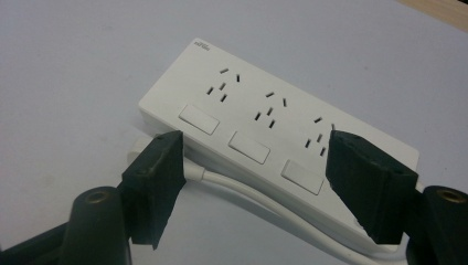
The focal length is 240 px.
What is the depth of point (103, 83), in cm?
21.7
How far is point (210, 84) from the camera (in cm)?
19.7
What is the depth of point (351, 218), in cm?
16.5
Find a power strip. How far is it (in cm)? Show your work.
Location: (255, 125)
Opposite edges: (260, 190), (309, 95)
Size in the image = √((309 - 260)² + (190 - 95)²) = 107 px
Real size ≈ 8.9 cm
Depth = focal length × real size / size in the image = 240 × 8.9 / 107 = 20.0 cm
